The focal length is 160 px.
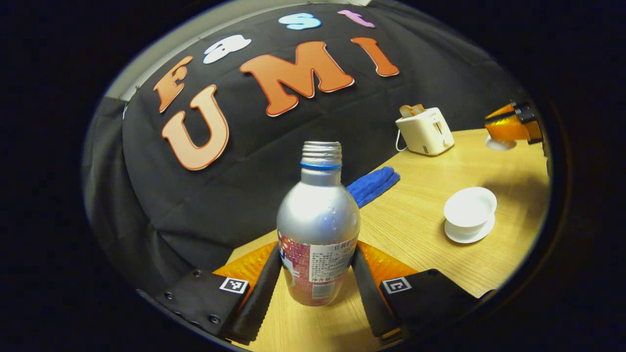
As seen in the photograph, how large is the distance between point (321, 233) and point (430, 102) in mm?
752

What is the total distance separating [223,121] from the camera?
0.366 metres

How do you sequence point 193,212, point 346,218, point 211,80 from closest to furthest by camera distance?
1. point 346,218
2. point 211,80
3. point 193,212

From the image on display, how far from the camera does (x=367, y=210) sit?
1.055ft

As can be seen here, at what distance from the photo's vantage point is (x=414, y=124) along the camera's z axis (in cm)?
35.0

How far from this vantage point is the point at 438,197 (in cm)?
22.1

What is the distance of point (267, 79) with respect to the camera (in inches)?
13.93

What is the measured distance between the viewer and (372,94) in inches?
17.37

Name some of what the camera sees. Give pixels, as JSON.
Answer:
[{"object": "lid", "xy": [498, 143]}, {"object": "uncapped silver water bottle", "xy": [318, 230]}, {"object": "open white teacup", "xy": [470, 208]}]

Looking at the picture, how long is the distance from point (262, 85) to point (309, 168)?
16.59 inches

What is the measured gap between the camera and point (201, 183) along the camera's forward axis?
398mm

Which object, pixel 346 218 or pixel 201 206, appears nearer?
pixel 346 218

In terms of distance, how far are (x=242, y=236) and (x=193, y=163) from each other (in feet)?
1.056

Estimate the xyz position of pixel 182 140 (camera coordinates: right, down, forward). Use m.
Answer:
(-0.416, -0.142, 0.358)

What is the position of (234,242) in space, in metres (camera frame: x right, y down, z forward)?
(-0.281, 0.258, 0.468)

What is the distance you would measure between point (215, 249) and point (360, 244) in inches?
22.38

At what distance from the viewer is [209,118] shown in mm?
355

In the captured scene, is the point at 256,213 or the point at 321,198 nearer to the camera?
the point at 321,198
